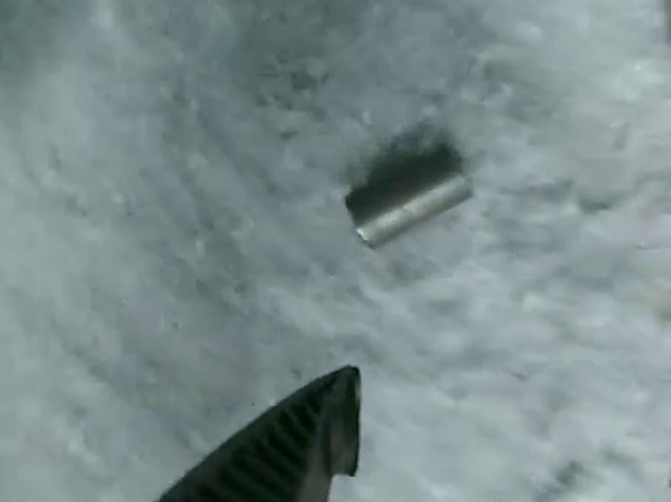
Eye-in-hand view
Query: How much length does the sleeve have (centimetres)?
Result: Around 3.9 centimeters long.
